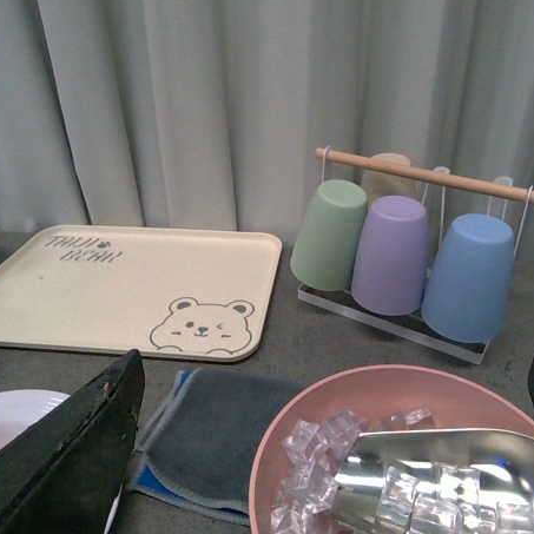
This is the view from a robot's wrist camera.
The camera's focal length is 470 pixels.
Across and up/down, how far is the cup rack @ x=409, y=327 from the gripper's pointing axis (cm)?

Right by 12.7 centimeters, then down by 26.1 centimeters

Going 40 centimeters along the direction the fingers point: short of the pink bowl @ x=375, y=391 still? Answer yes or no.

No

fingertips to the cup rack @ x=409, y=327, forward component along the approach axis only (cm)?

34.0 centimeters

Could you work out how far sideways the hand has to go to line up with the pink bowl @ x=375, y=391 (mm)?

Right by 58 millimeters

